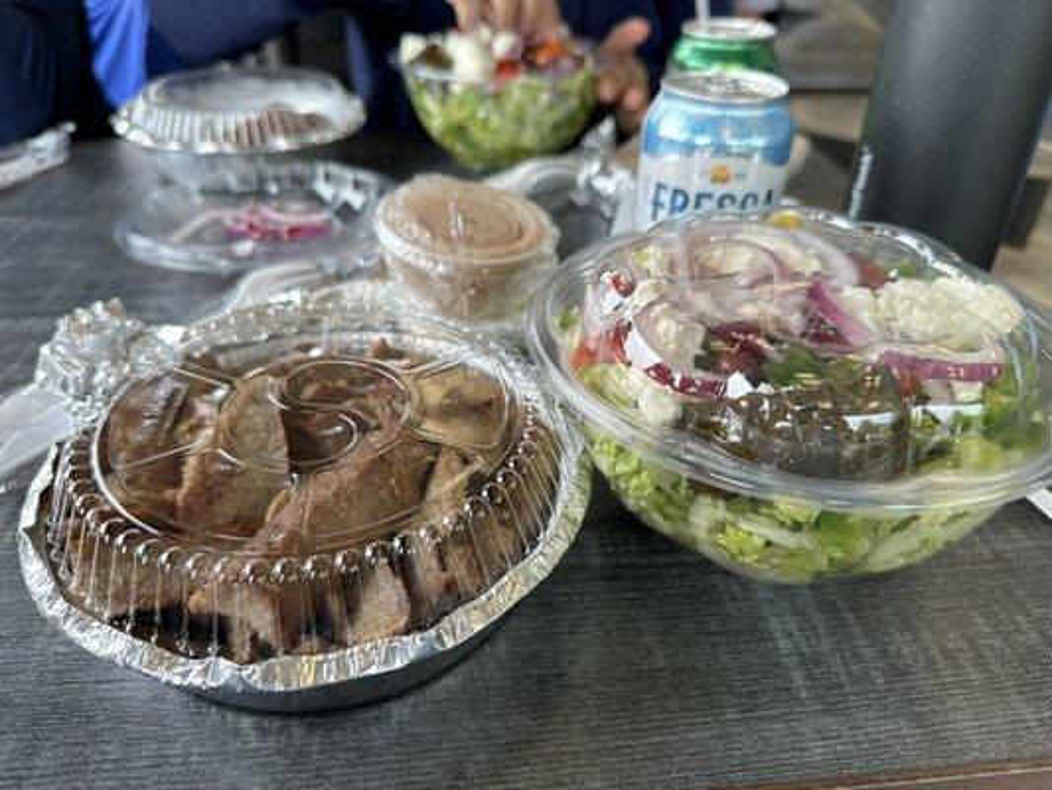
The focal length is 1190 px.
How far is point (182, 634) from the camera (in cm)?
36.7
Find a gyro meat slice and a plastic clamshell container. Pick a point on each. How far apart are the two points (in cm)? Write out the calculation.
Gyro meat slice: at (237, 465), depth ≈ 39.7 cm
Plastic clamshell container: at (304, 506), depth ≈ 38.2 cm
Offset across the image ≈ 2.8 cm
Depth offset = 39.7 − 38.2 = 1.5 cm
Distance = √(offset across the image² + depth offset²) = √(2.8² + 1.5²) = 3.2 cm
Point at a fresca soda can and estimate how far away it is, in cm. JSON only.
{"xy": [713, 145], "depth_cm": 50.9}
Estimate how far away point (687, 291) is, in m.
0.427
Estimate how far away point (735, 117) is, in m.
0.502
